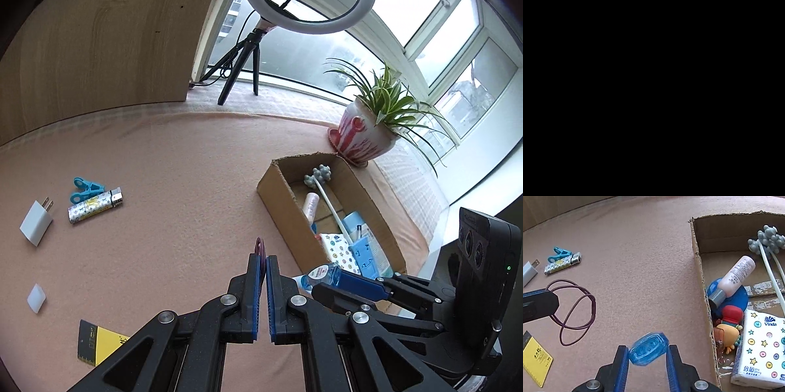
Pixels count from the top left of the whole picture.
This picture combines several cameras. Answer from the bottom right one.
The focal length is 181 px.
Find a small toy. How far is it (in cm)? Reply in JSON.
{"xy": [728, 329], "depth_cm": 16.5}
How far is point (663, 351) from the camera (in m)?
0.106
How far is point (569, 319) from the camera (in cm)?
24.9
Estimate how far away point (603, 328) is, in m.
0.229
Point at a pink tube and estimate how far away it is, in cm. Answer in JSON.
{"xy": [737, 274], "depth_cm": 17.2}
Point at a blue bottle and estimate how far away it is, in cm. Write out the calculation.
Location: (649, 349)
Endpoints: (640, 338), (655, 359)
Size in the image = sqrt((655 - 640)^2 + (359 - 338)^2) = 26 px
True size ≈ 1.6 cm
Distance = focal length * true size / size in the image = 181 * 1.6 / 26 = 11.1 cm
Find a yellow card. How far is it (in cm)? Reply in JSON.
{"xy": [533, 358], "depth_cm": 23.1}
